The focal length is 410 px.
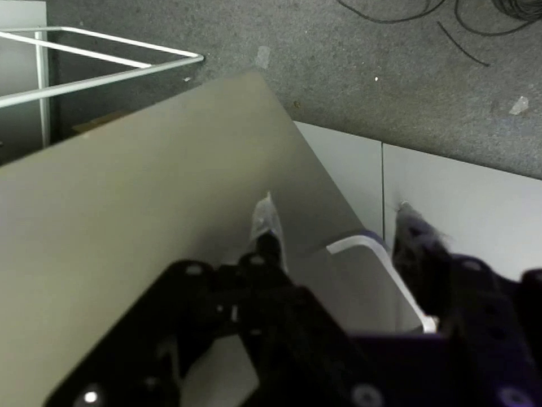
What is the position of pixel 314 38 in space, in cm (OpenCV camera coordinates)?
(16.1, -61.4, 155.0)

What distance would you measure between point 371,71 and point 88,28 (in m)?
1.182

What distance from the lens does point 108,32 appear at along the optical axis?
67.51 inches

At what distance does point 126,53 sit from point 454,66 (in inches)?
50.61

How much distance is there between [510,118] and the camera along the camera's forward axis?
149.7 centimetres

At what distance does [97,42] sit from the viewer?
5.729ft

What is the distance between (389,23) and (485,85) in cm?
39.7

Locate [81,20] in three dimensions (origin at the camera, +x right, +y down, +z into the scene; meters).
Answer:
(-0.802, -0.771, 1.718)

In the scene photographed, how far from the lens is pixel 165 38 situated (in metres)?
1.676

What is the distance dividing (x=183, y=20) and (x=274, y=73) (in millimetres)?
419

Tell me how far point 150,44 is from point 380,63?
0.922 m

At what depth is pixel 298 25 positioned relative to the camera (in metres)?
1.546

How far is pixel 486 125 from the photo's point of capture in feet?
4.997

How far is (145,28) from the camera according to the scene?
167.7 cm

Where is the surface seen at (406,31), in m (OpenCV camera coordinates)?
(0.470, -0.598, 1.471)

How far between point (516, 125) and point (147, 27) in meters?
1.449

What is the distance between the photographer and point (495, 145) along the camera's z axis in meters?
1.540

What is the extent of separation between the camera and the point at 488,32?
55.79 inches
